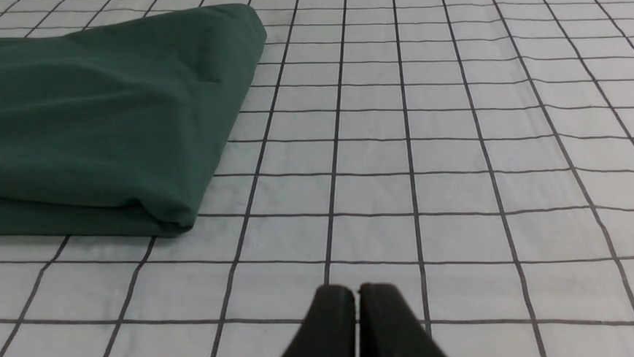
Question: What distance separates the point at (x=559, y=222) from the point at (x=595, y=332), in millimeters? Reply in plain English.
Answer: The vector from the point at (x=559, y=222) to the point at (x=595, y=332) has a length of 86 mm.

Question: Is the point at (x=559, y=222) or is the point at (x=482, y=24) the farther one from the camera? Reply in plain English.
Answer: Checking the point at (x=559, y=222) against the point at (x=482, y=24), the farther from the camera turns out to be the point at (x=482, y=24).

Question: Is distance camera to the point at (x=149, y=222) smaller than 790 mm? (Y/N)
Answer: Y.

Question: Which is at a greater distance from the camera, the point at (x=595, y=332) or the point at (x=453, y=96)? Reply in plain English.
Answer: Ranking the point at (x=595, y=332) and the point at (x=453, y=96) by depth, the farther comes out as the point at (x=453, y=96).

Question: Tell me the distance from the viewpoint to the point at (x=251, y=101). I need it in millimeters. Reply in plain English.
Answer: Measured from the camera, the point at (x=251, y=101) is 507 mm away.

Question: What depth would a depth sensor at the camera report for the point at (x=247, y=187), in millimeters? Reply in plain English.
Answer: The photo places the point at (x=247, y=187) at a depth of 415 mm.

